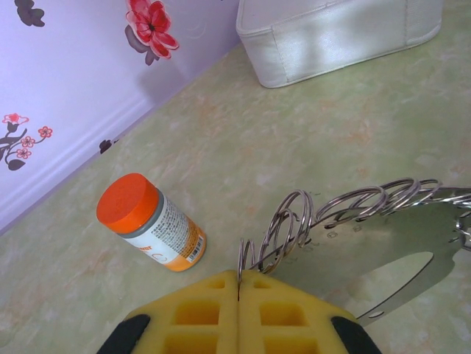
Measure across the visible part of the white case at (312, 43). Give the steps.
True size ≈ 22.8 cm
Endpoints: (243, 43), (420, 43)
Apparent size = 420 - 243 = 177 px
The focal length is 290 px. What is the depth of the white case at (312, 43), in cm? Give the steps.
Depth = focal length × true size / apparent size = 290 × 22.8 / 177 = 37.4 cm
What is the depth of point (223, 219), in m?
0.325
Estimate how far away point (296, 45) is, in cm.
37.8
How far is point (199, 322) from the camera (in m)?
0.073
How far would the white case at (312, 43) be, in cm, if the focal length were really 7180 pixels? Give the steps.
Depth = focal length × true size / apparent size = 7180 × 22.8 / 177 = 924.9 cm
